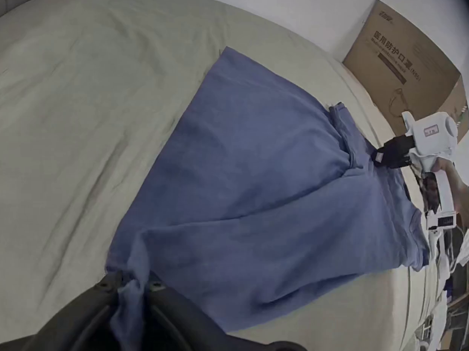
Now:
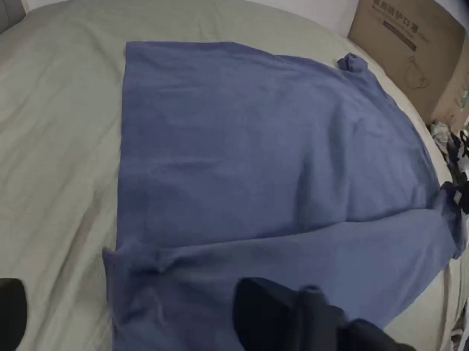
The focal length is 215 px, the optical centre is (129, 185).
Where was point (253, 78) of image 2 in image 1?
[247, 78]
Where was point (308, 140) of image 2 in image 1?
[283, 128]
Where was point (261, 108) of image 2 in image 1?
[249, 100]
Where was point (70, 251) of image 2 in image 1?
[105, 170]
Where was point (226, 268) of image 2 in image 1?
[219, 195]
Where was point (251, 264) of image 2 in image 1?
[237, 196]
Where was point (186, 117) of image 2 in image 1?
[194, 95]
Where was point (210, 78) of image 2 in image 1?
[213, 72]
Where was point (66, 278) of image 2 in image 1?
[101, 188]
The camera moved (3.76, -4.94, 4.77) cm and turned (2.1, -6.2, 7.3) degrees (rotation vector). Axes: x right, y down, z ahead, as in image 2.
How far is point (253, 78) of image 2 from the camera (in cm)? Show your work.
Same point in image 1: (247, 78)
Lens distortion: too large to triangulate
Depth ≈ 22.3 cm
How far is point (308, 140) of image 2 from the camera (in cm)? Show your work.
Same point in image 1: (283, 128)
Lens distortion: too large to triangulate
Depth ≈ 16.8 cm
